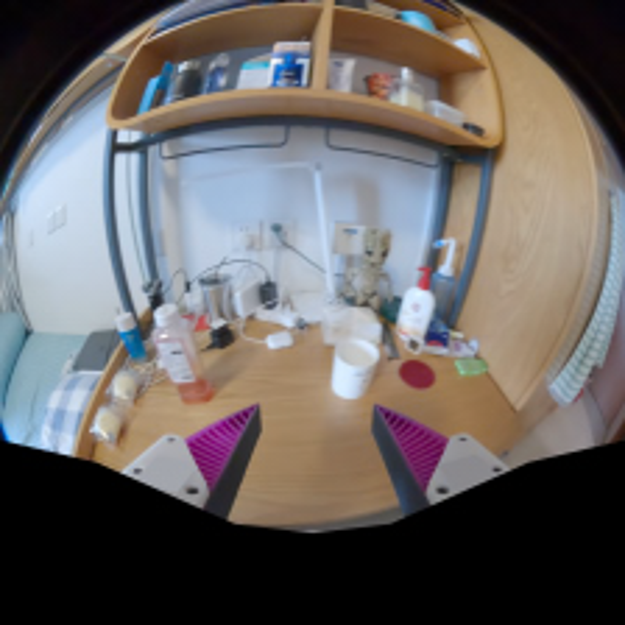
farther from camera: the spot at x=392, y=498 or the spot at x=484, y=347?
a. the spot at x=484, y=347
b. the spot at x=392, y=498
a
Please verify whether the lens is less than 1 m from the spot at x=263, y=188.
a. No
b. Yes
b
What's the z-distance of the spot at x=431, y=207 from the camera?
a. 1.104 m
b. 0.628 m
b
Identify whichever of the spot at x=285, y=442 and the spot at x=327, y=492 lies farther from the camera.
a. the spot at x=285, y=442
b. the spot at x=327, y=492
a
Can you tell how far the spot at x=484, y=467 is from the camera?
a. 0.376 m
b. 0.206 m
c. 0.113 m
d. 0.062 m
d
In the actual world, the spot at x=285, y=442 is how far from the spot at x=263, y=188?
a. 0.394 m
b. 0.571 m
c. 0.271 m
b
